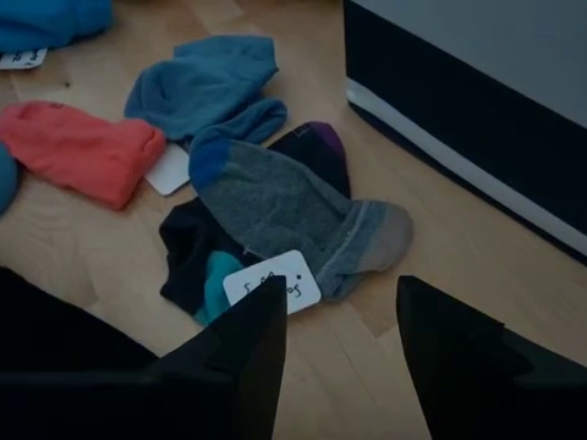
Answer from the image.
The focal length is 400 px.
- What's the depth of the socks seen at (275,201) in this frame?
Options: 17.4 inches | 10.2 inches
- 10.2 inches
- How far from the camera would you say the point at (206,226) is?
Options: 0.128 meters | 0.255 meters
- 0.255 meters
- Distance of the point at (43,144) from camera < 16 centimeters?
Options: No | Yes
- No
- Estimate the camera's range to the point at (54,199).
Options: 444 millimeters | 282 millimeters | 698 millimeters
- 282 millimeters
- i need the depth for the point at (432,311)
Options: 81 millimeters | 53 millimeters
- 81 millimeters
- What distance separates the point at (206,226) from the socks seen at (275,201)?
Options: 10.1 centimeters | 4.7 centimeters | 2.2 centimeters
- 4.7 centimeters
